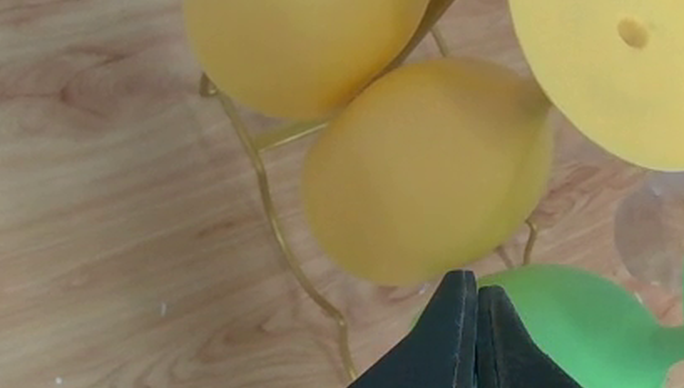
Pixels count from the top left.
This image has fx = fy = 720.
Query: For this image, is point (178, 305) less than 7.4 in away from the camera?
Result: no
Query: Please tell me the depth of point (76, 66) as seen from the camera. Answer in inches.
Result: About 18.5 in.
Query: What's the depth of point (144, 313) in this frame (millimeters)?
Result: 444 mm.
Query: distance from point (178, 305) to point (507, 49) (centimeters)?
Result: Just about 30.8 cm.
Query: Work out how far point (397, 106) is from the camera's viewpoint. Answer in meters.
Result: About 0.239 m.
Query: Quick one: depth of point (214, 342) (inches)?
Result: Close to 17.7 in.
